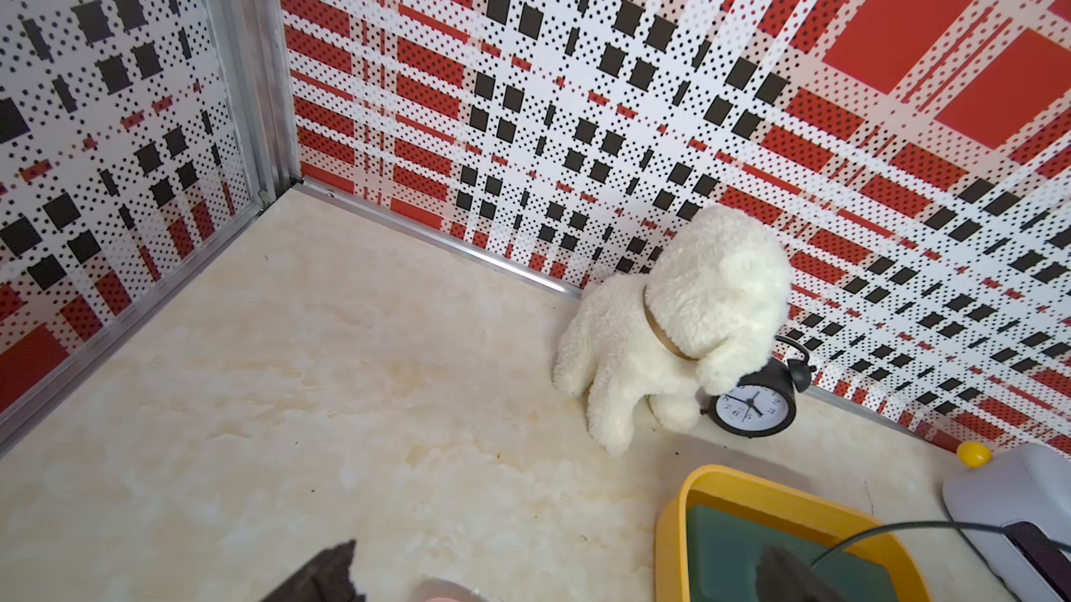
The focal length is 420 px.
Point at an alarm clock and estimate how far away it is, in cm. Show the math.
Position in the image: (755, 409)
Endpoints: (730, 432), (809, 354)
Size in pixels = √((809 - 730)² + (432 - 354)²) = 111 px
Real size ≈ 11.4 cm
Depth = focal length × real size / size in pixels = 420 × 11.4 / 111 = 43.1 cm
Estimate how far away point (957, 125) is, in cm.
37.2
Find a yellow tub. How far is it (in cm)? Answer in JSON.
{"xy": [760, 498], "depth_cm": 38.7}
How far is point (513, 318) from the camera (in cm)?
48.3
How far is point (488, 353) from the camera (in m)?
0.443
